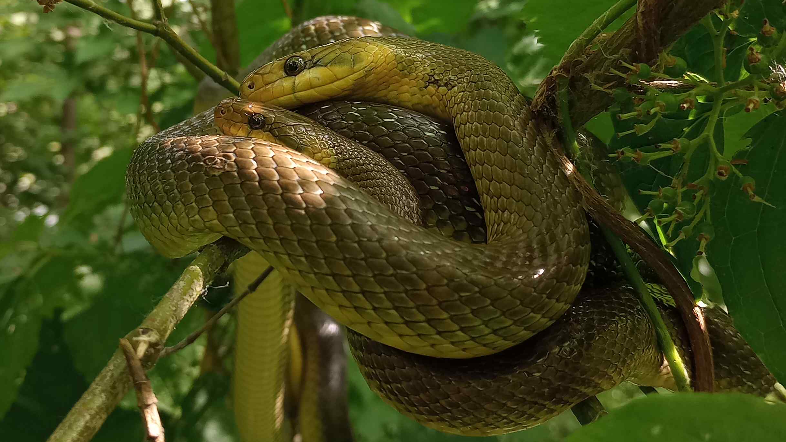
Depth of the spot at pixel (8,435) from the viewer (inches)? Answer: 13.0 inches.
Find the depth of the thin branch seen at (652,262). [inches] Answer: 7.3 inches.
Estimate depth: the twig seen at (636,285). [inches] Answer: 7.3 inches.
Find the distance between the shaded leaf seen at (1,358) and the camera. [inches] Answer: 11.1 inches.
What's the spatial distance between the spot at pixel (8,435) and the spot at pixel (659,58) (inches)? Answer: 12.3 inches.
